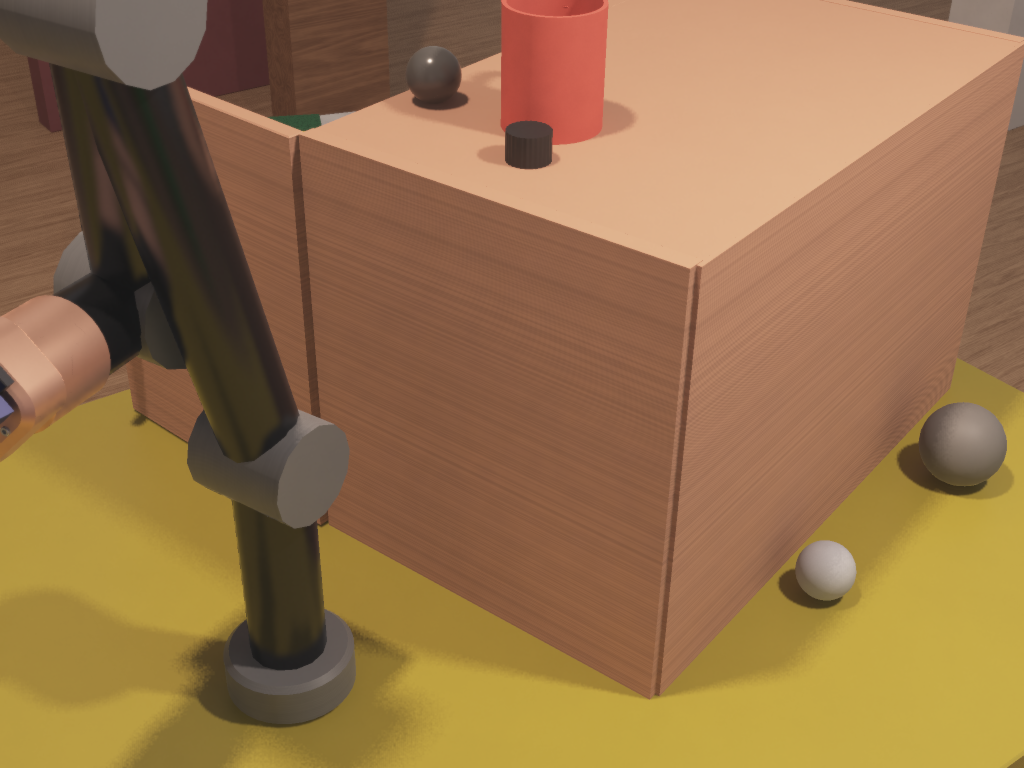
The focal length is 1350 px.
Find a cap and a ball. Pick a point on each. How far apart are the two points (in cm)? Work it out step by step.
Cap: at (528, 145), depth ≈ 85.5 cm
Ball: at (962, 444), depth ≈ 110.0 cm
Difference in the image plane ≈ 41.0 cm
Depth difference = 110.0 - 85.5 = 24.5 cm
Straight-line distance = √(difference in the image plane² + depth difference²) = √(41.0² + 24.5²) = 47.8 cm
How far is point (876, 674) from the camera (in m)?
0.953
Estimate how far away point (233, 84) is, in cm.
390.9
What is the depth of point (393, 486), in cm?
101.1
